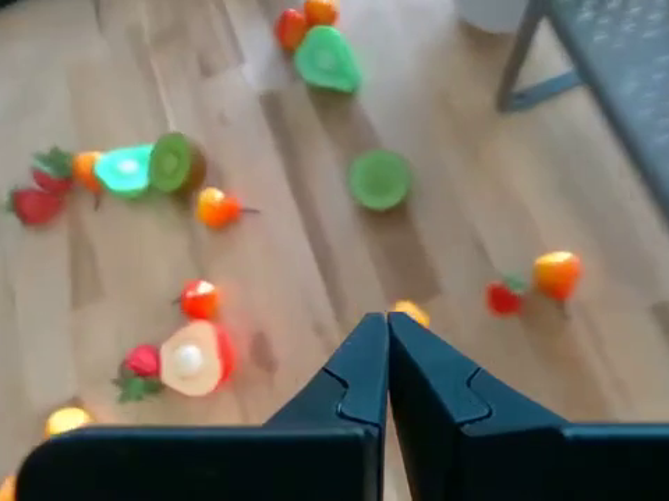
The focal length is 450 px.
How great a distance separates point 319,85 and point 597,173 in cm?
24.3

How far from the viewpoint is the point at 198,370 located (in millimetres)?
334

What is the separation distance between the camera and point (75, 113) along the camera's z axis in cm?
44.4

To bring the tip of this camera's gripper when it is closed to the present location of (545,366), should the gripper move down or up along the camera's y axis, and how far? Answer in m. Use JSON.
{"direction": "down", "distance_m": 0.068}

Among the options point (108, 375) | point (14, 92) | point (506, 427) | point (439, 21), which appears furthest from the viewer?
point (14, 92)

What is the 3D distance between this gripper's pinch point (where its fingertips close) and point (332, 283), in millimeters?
257

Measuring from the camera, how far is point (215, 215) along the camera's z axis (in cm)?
37.3

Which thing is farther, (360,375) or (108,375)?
(108,375)

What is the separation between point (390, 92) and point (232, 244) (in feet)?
0.64

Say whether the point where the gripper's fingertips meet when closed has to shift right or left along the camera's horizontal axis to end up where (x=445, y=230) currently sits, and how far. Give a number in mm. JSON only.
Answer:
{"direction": "right", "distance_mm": 76}

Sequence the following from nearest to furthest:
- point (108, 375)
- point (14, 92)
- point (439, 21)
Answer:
point (108, 375), point (439, 21), point (14, 92)

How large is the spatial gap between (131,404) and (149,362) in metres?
0.05

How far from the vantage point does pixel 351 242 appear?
0.37 meters

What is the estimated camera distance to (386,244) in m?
0.37

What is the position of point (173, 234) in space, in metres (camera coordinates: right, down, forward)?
(-0.140, -0.014, 0.397)

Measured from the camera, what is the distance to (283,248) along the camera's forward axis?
379mm

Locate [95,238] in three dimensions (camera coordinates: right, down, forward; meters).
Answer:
(-0.213, -0.011, 0.407)

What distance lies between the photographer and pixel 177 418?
35.7cm

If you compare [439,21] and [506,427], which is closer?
[506,427]

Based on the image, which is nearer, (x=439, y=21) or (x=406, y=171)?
(x=406, y=171)

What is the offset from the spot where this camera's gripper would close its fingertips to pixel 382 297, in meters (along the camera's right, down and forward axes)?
(0.024, 0.018, 0.248)

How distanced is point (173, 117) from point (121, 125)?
52mm

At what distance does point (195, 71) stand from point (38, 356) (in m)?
0.29

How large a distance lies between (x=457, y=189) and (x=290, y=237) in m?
0.14

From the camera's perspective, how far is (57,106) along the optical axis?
449mm

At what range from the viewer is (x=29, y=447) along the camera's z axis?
0.37 metres

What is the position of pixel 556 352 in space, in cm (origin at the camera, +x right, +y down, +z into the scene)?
(16.5, 7.6, 32.7)
